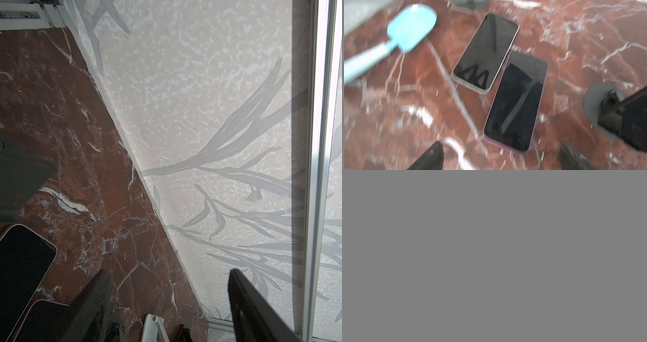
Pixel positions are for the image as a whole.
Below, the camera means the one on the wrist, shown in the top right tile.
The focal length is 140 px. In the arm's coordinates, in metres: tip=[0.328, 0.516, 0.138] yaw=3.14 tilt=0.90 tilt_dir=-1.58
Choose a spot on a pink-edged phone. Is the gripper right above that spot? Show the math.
Pink-edged phone: at (515, 102)
Where the gripper would land: (497, 142)
Offset right in the image ≈ 0.030 m
Offset up in the image ≈ 0.055 m
Image right, in the arm's axes = (cos(yaw), sin(yaw)) = (cos(3.14), sin(3.14)) = (-1.000, 0.002)
Image up, in the arm's axes = (-sin(yaw), cos(yaw)) = (-0.002, -1.000)
Move = offset right * image right + offset up * image up = 0.030 * (-1.000, 0.002) + 0.055 * (-0.002, -1.000) = (-0.030, -0.055) m
Target = tip + move = (0.328, 0.516) + (-0.030, -0.055) = (0.298, 0.461) m
Distance to move = sqrt((-0.030)^2 + (-0.055)^2) = 0.063 m
Lined up (within 0.02 m)? 0.063 >= 0.02, so no
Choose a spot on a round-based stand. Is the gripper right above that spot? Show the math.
Round-based stand: at (594, 102)
Where the gripper would land: (497, 142)
Offset right in the image ≈ 0.163 m
Offset up in the image ≈ 0.054 m
Image right, in the arm's axes = (cos(yaw), sin(yaw)) = (cos(3.14), sin(3.14)) = (-1.000, 0.002)
Image up, in the arm's axes = (-sin(yaw), cos(yaw)) = (-0.002, -1.000)
Move = offset right * image right + offset up * image up = 0.163 * (-1.000, 0.002) + 0.054 * (-0.002, -1.000) = (-0.163, -0.054) m
Target = tip + move = (0.328, 0.516) + (-0.163, -0.054) = (0.165, 0.462) m
Distance to move = sqrt((-0.163)^2 + (-0.054)^2) = 0.172 m
Lined up (within 0.02 m)? 0.172 >= 0.02, so no
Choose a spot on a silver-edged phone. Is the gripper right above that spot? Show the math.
Silver-edged phone: at (486, 54)
Where the gripper would land: (497, 142)
Offset right in the image ≈ -0.019 m
Offset up in the image ≈ 0.135 m
Image right, in the arm's axes = (cos(yaw), sin(yaw)) = (cos(3.14), sin(3.14)) = (-1.000, 0.002)
Image up, in the arm's axes = (-sin(yaw), cos(yaw)) = (-0.002, -1.000)
Move = offset right * image right + offset up * image up = -0.019 * (-1.000, 0.002) + 0.135 * (-0.002, -1.000) = (0.019, -0.135) m
Target = tip + move = (0.328, 0.516) + (0.019, -0.135) = (0.347, 0.381) m
Distance to move = sqrt(0.019^2 + (-0.135)^2) = 0.136 m
Lined up (within 0.02 m)? 0.136 >= 0.02, so no
